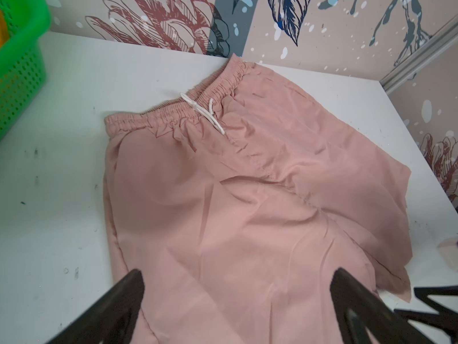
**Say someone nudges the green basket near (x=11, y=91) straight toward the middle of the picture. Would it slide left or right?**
right

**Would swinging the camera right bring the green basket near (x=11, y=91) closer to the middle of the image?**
no

